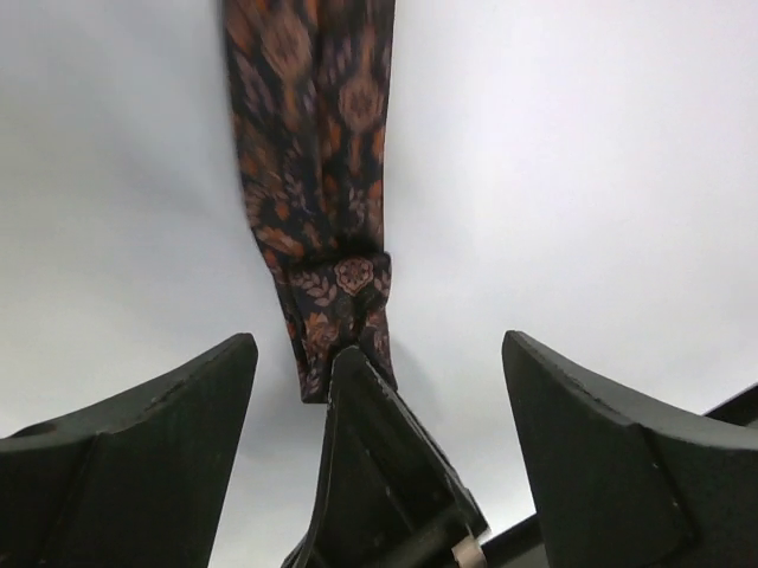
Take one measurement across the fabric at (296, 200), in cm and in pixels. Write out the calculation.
Real size ≈ 5.7 cm
Opposite edges: (245, 201), (383, 200)
Apparent size = √((383 − 245)² + (201 − 200)²) = 138 px
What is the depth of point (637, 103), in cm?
19.7
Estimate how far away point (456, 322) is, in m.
0.241
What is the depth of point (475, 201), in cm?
21.0
